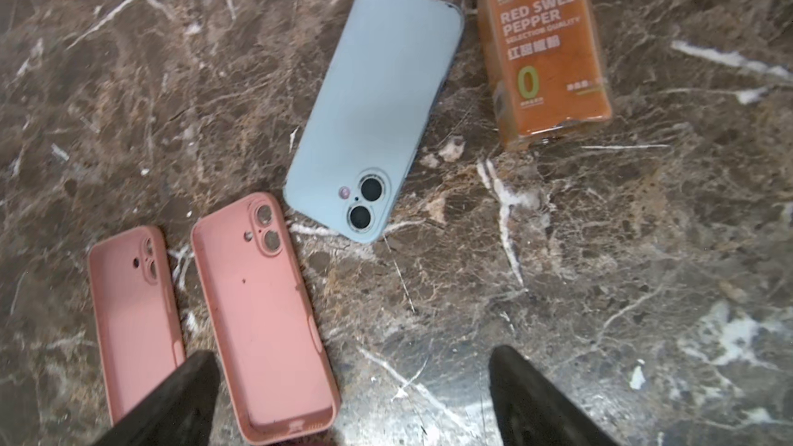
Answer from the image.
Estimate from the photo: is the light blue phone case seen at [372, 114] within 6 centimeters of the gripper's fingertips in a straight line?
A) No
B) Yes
A
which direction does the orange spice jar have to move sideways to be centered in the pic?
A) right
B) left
B
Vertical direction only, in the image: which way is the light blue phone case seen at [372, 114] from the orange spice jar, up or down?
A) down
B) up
A
